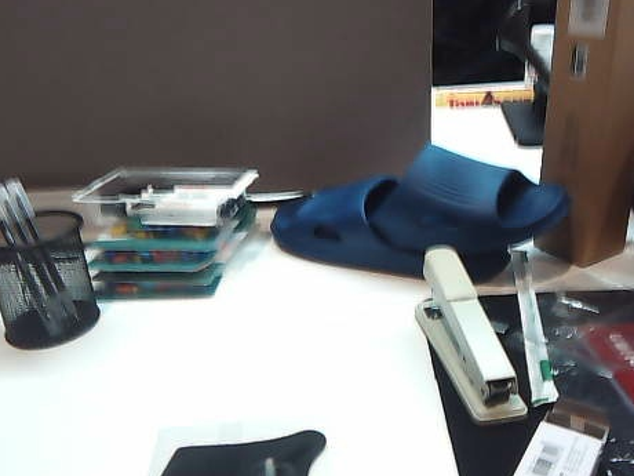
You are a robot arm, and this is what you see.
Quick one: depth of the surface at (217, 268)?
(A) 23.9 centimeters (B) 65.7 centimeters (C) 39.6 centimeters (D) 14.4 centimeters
(B) 65.7 centimeters
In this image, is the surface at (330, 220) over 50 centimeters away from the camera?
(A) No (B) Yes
(B) Yes
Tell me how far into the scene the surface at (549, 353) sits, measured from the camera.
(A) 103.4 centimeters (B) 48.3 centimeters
(B) 48.3 centimeters
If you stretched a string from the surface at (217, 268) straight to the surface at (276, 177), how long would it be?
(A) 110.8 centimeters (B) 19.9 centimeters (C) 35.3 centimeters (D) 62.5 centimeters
(B) 19.9 centimeters
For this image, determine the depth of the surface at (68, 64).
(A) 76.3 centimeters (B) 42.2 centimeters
(A) 76.3 centimeters
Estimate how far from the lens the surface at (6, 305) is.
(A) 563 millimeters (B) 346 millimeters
(A) 563 millimeters
